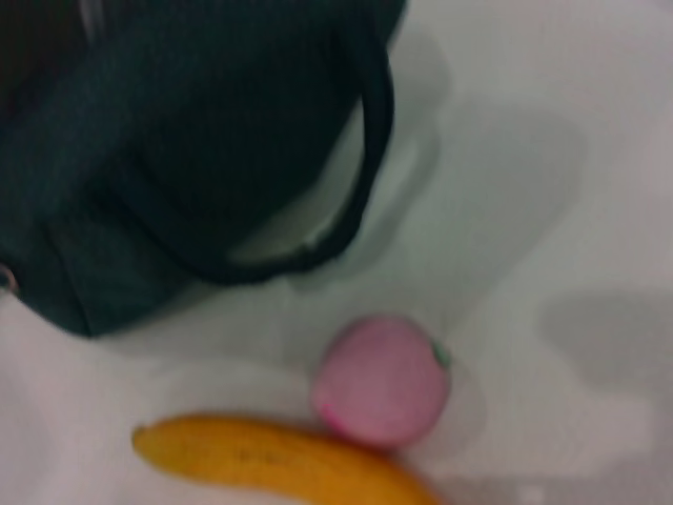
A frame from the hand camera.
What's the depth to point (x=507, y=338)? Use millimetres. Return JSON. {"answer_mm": 336}
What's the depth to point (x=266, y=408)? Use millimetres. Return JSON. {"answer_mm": 342}
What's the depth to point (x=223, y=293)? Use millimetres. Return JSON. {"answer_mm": 363}
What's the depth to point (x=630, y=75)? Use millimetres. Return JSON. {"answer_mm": 393}
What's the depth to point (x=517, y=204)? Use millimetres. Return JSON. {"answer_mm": 360}
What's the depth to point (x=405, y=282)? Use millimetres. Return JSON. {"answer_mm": 351}
